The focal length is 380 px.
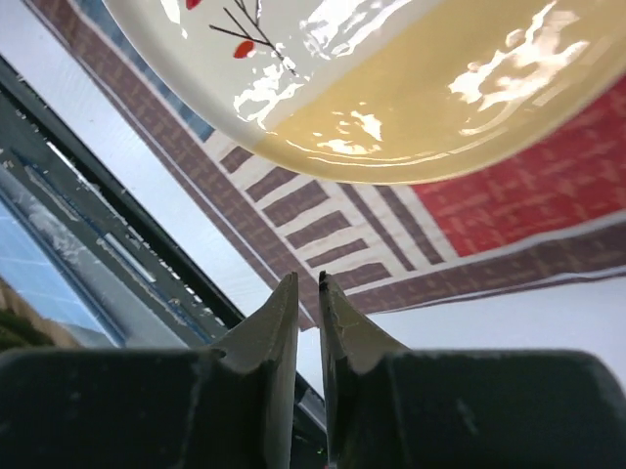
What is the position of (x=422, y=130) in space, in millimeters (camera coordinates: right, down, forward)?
(48, -46, 166)

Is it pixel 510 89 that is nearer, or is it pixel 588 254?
pixel 510 89

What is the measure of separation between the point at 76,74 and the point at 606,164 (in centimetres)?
30.9

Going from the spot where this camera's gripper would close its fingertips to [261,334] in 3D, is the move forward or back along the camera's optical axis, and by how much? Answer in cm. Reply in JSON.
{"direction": "back", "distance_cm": 6.2}

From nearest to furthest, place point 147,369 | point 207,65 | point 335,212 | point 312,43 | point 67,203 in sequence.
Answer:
point 147,369 < point 312,43 < point 207,65 < point 335,212 < point 67,203

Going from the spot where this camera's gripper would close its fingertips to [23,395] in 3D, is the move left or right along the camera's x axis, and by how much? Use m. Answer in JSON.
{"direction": "left", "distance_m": 0.022}

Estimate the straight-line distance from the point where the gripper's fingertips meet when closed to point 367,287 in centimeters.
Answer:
11.7

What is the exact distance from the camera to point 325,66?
16.5cm

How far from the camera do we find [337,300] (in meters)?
0.112

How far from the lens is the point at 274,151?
20.6 centimetres

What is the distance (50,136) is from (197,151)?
0.176 metres

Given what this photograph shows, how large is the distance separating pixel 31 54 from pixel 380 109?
262 mm

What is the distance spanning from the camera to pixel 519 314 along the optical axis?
0.698ft

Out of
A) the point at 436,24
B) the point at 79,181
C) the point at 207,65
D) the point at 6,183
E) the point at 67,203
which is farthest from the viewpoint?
the point at 6,183

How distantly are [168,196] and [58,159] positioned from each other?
134 mm

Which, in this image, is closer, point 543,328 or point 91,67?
point 543,328

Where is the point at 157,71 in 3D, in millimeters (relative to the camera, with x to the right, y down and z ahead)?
(-86, -91, 209)

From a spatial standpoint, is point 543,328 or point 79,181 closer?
point 543,328

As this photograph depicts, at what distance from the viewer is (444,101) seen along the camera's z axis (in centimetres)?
15.5

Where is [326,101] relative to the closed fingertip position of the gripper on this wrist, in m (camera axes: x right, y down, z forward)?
(0.008, -0.078, 0.025)

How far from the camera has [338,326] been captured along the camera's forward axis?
9.2 cm

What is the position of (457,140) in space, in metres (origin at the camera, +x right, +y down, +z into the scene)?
(0.062, -0.041, 0.163)

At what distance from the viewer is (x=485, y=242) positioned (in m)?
0.193

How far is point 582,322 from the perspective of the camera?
0.197m

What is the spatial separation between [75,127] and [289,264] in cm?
20.5

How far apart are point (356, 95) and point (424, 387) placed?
0.153m

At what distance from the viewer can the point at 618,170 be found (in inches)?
5.71
